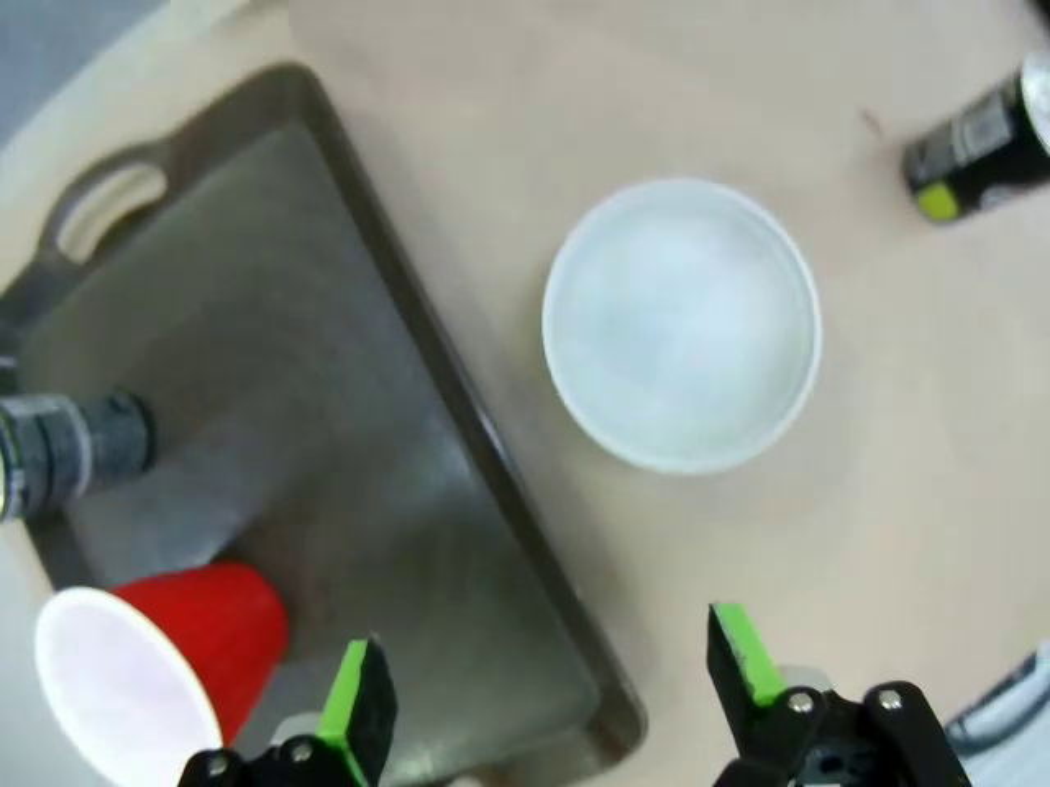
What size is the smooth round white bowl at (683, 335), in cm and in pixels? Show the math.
Actual size ≈ 12.8 cm
Opposite edges: (681, 179), (681, 473)
Apparent size = 473 - 179 = 294 px
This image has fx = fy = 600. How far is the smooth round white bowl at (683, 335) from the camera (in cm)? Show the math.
Depth = focal length · actual size / apparent size = 600 · 12.8 / 294 = 26.1 cm
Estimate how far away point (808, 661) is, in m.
0.289
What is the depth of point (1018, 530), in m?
0.297
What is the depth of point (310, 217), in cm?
25.9
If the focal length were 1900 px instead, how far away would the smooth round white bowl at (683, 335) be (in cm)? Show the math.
Depth = focal length · actual size / apparent size = 1900 · 12.8 / 294 = 82.7 cm
